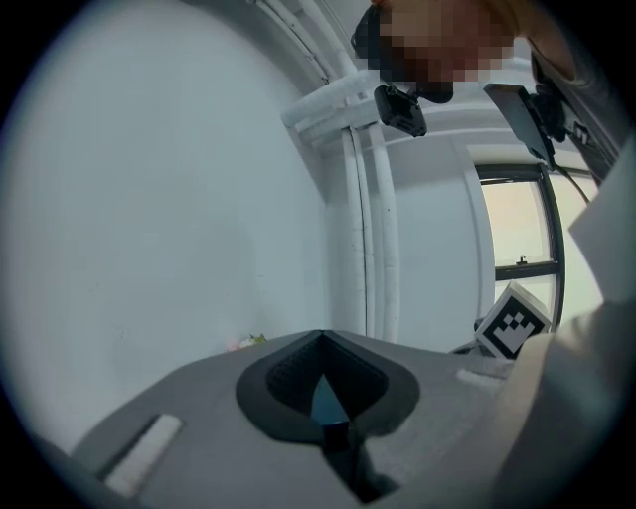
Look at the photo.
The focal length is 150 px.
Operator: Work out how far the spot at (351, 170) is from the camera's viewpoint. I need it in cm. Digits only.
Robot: 83.1
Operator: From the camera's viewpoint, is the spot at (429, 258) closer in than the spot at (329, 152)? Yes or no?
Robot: yes
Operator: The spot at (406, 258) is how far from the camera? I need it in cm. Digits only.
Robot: 85.1
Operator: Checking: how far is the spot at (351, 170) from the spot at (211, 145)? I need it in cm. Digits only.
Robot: 73.8
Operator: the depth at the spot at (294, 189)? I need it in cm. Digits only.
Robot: 83.2
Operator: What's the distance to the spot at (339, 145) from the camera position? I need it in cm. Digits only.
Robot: 102.4
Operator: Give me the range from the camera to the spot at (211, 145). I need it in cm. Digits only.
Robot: 40.9
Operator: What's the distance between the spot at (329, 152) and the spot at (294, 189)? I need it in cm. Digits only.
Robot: 58.8
